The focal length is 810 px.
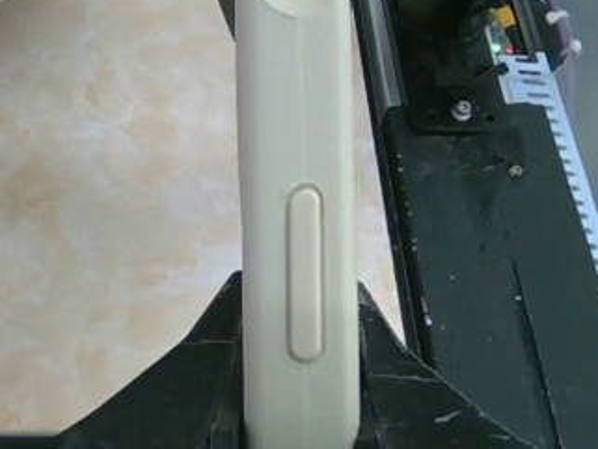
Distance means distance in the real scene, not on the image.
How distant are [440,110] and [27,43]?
268mm

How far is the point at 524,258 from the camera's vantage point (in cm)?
48.7

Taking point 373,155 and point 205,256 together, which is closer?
point 205,256

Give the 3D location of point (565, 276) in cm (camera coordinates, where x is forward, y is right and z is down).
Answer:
(48.7, 16.0, 3.1)

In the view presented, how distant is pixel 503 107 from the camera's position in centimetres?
53.9

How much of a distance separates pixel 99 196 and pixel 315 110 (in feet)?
1.278

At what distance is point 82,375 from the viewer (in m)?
0.406

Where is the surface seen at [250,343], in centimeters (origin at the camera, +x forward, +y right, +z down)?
(8.5, -0.5, 1.2)

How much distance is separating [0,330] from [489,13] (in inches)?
14.54

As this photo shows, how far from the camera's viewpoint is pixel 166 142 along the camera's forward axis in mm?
486

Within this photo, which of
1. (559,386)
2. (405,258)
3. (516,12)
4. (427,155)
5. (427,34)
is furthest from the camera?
(516,12)

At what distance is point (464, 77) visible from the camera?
54.2 centimetres

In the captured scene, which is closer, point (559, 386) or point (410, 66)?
point (559, 386)

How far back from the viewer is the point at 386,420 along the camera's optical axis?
0.084 m

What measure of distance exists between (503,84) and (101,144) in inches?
10.93

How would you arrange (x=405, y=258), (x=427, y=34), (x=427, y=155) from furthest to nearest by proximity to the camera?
(x=427, y=34), (x=427, y=155), (x=405, y=258)

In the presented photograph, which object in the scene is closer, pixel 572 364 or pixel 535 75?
pixel 572 364

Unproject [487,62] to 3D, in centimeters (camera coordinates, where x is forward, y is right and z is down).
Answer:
(55.2, 13.0, -11.2)

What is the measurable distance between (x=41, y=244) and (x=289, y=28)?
0.378 metres

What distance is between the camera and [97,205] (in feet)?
1.492

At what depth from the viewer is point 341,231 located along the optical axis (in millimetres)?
85

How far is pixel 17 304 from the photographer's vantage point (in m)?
0.417
